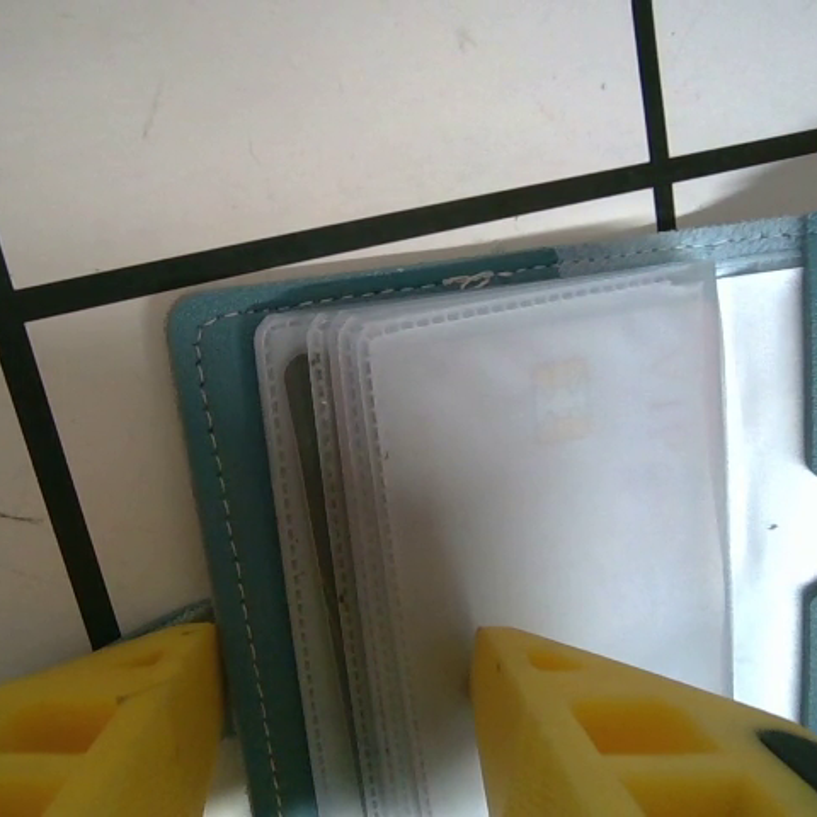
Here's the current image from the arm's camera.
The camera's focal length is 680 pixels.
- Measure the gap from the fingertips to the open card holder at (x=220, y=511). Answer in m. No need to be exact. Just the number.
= 0.03
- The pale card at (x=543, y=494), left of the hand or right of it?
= right
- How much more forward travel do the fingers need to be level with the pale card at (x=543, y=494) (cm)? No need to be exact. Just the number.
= 1
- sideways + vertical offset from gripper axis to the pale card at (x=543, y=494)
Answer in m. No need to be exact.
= 0.03 to the right, 0.02 up
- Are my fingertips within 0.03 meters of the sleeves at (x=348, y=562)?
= yes
